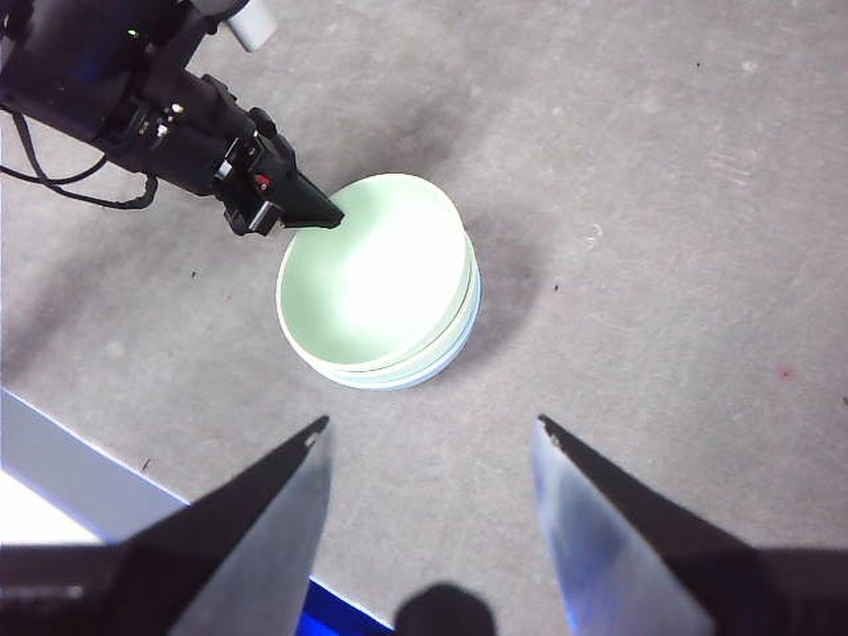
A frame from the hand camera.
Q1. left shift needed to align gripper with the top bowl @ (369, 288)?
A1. yes

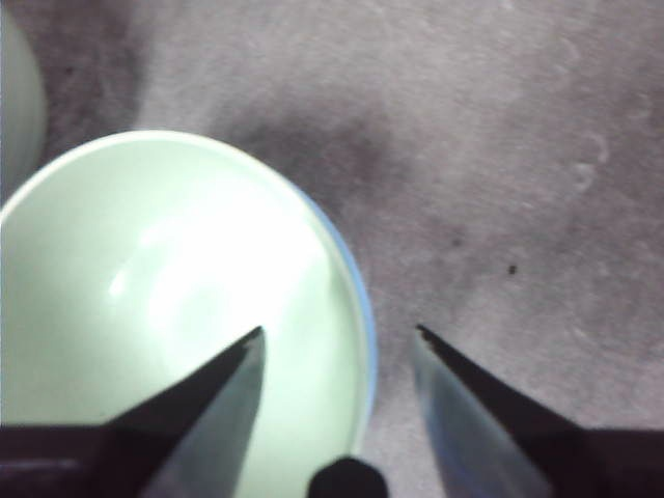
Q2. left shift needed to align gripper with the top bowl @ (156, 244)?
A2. yes

